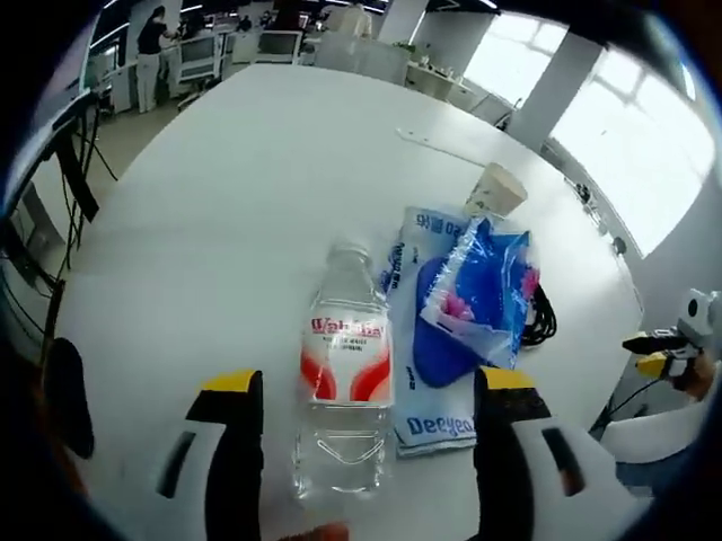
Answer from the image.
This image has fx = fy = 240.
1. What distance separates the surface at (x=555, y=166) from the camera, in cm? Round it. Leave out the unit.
173
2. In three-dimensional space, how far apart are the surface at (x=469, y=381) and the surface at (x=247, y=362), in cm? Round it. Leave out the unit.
17
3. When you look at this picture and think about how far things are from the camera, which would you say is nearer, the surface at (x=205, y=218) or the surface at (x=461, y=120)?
surface at (x=205, y=218)
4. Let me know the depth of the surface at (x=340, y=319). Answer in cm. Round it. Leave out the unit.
12
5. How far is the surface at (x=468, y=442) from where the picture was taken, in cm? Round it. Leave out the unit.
13
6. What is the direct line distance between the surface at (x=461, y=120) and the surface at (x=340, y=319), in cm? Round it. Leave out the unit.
91
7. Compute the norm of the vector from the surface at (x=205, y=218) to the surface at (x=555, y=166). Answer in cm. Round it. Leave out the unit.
279
